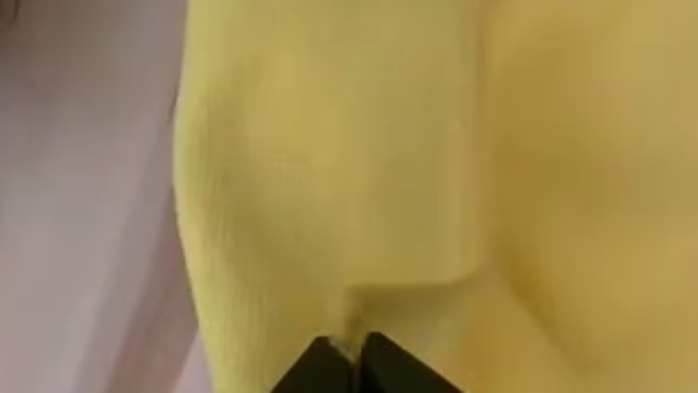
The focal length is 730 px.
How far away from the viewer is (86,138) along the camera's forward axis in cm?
25.8

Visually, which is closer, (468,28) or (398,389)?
(398,389)

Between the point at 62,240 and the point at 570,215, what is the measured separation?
0.606ft

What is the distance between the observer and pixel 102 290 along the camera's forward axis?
26.5 centimetres

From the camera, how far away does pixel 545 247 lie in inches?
7.44

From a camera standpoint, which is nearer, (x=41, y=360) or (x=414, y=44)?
(x=414, y=44)

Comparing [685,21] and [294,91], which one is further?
[685,21]

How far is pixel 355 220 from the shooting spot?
0.144 metres

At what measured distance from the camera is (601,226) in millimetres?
187

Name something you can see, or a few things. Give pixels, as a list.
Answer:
- yellow towel [344,306]

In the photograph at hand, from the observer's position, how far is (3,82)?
0.272 metres

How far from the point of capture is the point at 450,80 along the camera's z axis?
159mm

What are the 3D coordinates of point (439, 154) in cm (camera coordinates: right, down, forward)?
(1.8, -0.8, 15.4)

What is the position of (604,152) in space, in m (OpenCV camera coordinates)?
(0.061, -0.010, 0.185)

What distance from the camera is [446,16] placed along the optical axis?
16.2cm

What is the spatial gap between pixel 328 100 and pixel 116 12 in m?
0.128

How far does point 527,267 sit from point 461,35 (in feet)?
0.204
